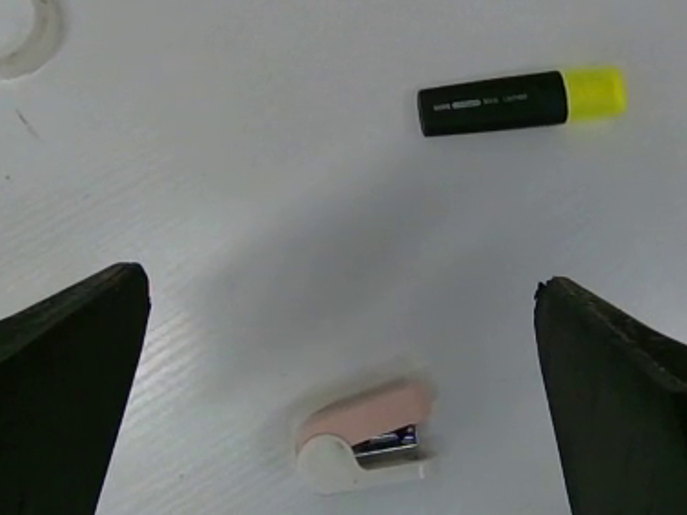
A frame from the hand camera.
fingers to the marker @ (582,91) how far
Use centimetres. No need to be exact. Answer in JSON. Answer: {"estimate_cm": 25}
